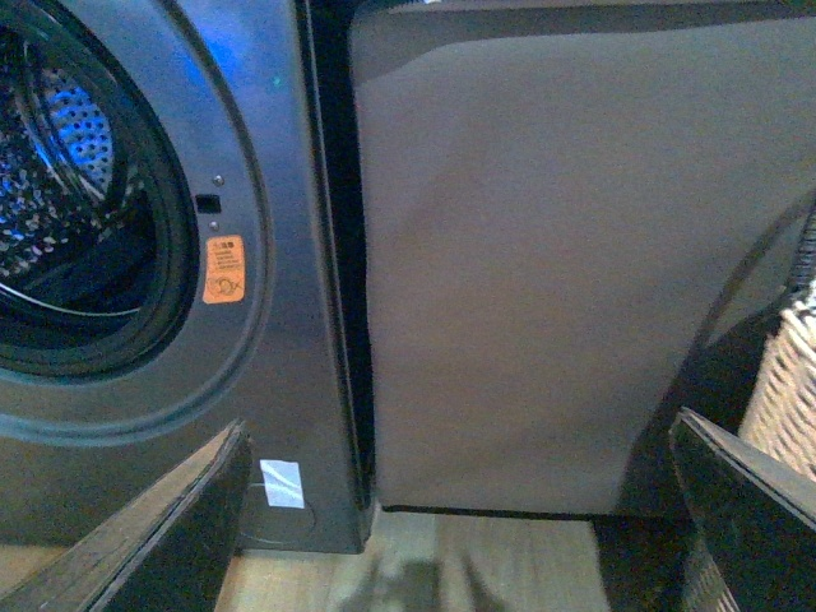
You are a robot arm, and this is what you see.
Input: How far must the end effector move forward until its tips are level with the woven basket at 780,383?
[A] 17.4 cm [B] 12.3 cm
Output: A
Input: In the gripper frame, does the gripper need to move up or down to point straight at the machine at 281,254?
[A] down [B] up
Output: A
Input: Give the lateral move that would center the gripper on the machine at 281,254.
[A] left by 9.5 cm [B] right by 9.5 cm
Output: A
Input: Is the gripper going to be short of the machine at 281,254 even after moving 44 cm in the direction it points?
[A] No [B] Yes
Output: A
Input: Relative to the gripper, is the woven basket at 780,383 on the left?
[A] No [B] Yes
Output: A
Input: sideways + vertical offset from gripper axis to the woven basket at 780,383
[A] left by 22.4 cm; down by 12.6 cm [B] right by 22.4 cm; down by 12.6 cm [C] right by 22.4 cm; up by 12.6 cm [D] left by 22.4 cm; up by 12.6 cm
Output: B
